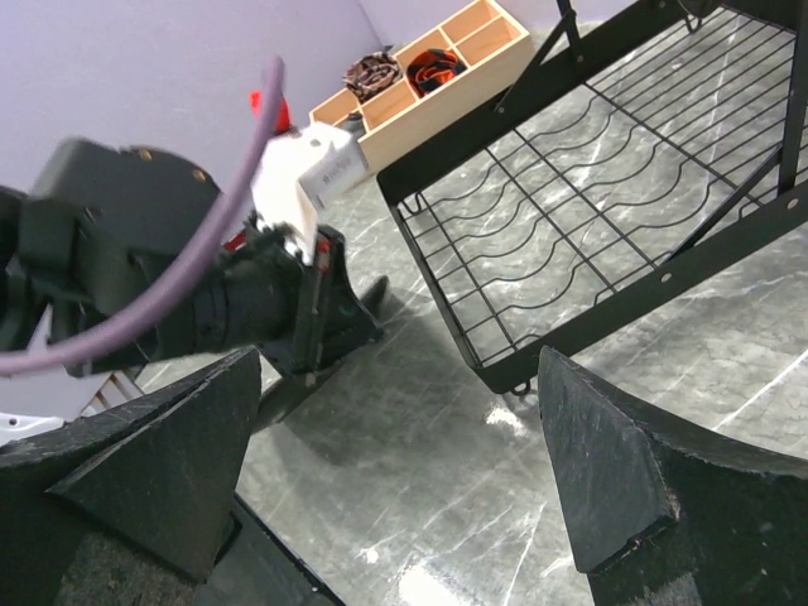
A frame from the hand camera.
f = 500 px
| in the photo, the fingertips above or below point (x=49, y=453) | Above. |
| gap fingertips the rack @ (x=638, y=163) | 0.420 m. |
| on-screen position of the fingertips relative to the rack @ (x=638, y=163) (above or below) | Below. |
